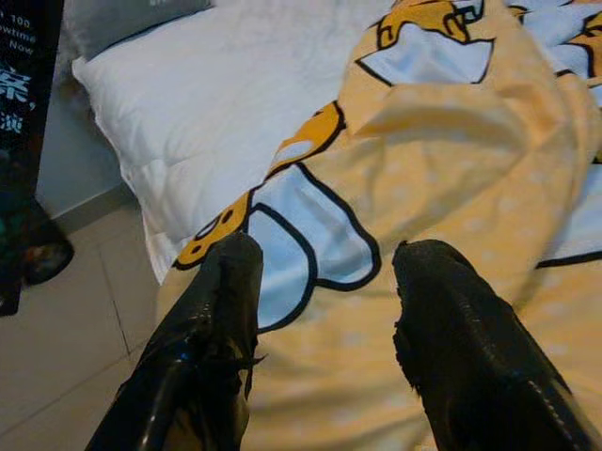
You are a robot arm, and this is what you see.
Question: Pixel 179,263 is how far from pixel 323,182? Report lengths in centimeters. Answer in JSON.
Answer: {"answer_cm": 13.9}

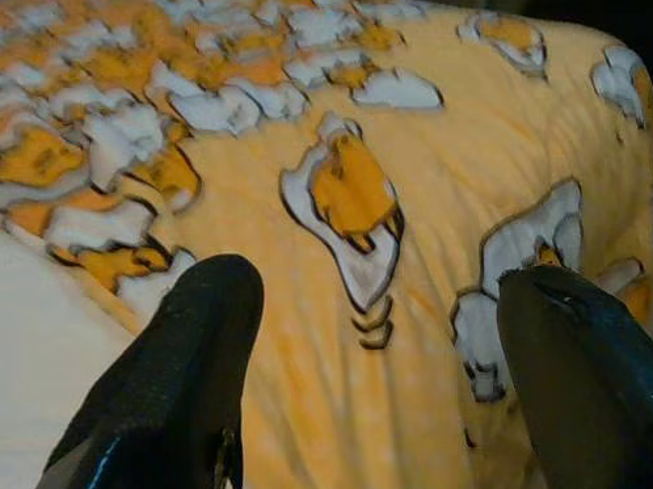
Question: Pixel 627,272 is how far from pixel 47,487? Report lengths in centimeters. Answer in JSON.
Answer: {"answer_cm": 86.5}

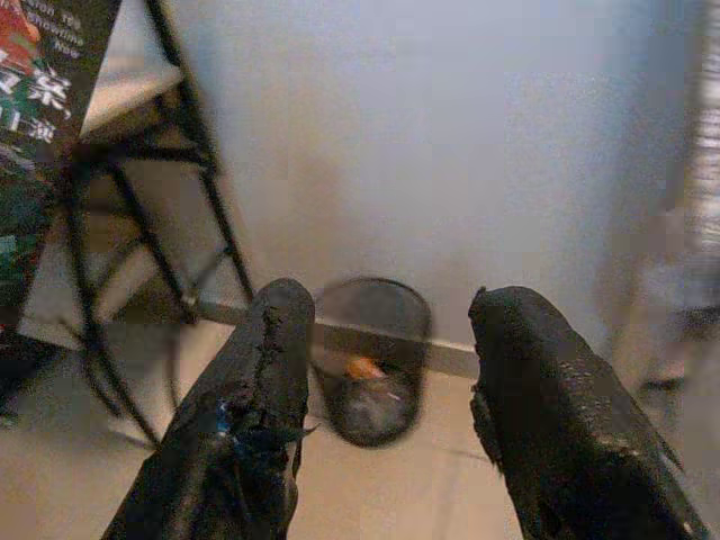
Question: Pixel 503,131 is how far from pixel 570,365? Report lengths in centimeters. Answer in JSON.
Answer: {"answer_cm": 59.6}

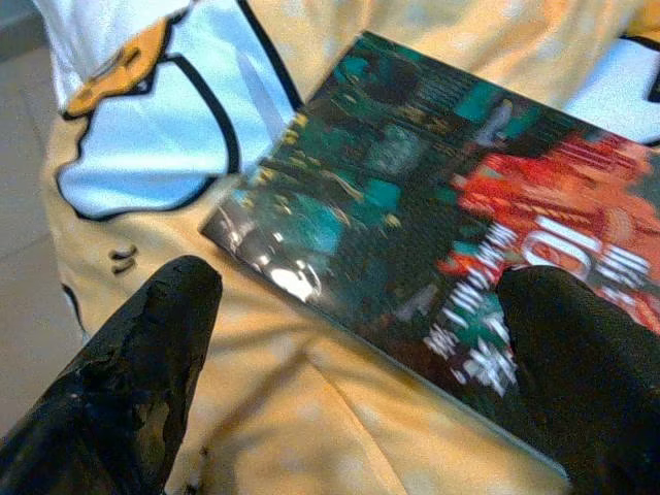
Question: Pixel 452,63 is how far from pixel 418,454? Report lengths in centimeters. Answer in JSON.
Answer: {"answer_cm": 17.6}

